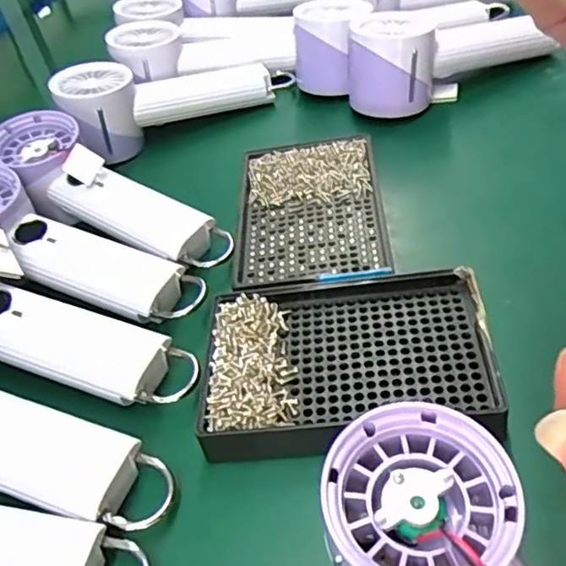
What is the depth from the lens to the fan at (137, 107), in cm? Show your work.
Edge pixels: (95, 152), (291, 73)
Physical span parallel to the image plane ≈ 17.1 cm
Span in the image = √((291 − 95)² + (152 − 73)²) = 211 px
Focal length ≈ 610 px
Depth = focal length × physical span / span in the image = 610 × 17.1 / 211 = 49.4 cm
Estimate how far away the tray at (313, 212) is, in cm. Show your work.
Edge pixels: (234, 262), (393, 262)
Physical span parallel to the image plane ≈ 9.9 cm
Span in the image = 393 − 234 = 159 px
Depth = focal length × physical span / span in the image = 610 × 9.9 / 159 = 38.0 cm
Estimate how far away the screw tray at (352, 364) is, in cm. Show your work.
Edge pixels: (200, 400), (501, 376)
Physical span parallel to the image plane ≈ 14.8 cm
Span in the image = √((501 − 200)² + (400 − 376)²) = 302 px
Depth = focal length × physical span / span in the image = 610 × 14.8 / 302 = 29.9 cm
